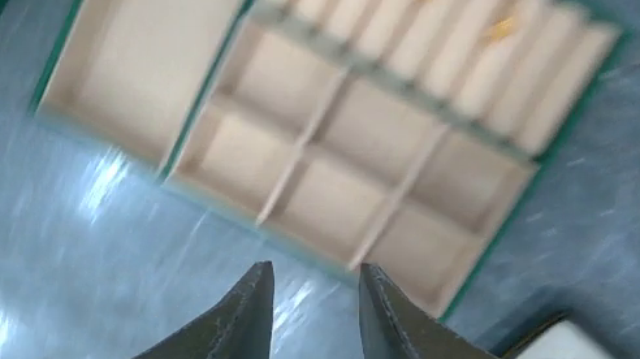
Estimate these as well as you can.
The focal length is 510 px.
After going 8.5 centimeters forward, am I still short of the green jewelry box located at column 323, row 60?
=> Yep
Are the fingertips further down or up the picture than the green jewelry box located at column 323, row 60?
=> Down
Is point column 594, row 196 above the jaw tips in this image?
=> Yep
